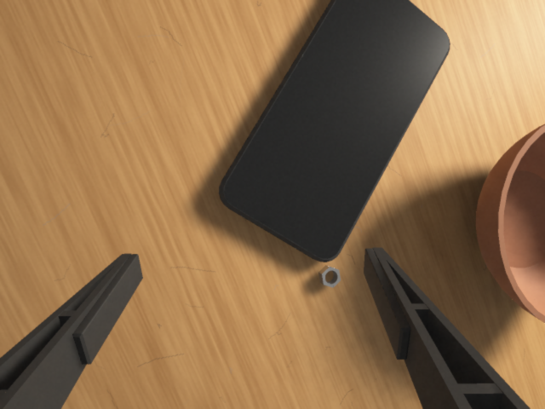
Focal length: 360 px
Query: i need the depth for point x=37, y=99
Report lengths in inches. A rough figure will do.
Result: 6
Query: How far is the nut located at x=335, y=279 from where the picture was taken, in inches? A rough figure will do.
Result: 7
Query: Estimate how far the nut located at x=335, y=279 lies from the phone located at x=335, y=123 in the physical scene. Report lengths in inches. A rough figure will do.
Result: 3
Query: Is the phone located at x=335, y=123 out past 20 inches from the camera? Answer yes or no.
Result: no
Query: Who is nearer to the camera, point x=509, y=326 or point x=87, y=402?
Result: point x=87, y=402
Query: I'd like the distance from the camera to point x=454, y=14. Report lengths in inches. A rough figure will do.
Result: 8
